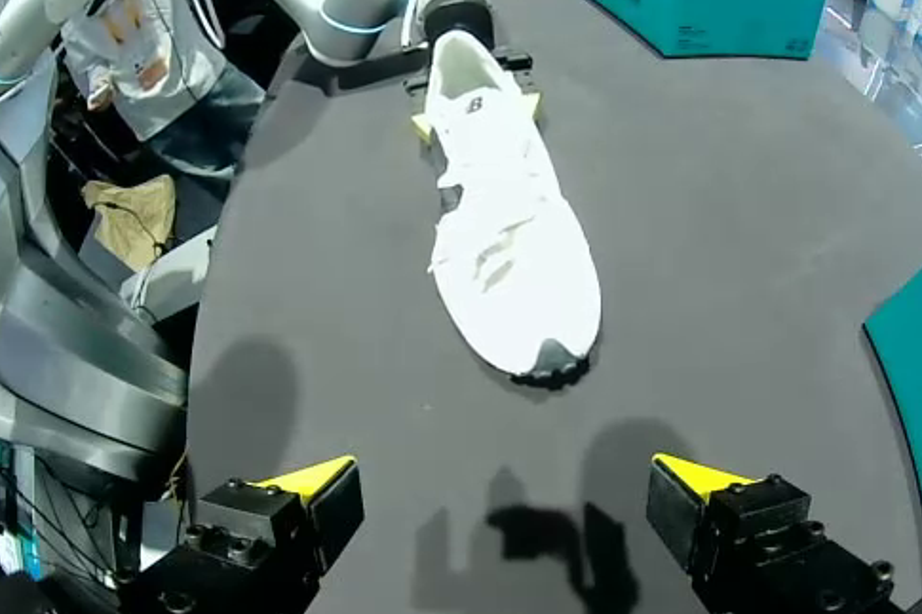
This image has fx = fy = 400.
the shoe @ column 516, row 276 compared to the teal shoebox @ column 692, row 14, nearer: the shoe
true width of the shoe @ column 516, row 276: 8.8 centimetres
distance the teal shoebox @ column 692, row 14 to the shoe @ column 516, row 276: 45.0 centimetres
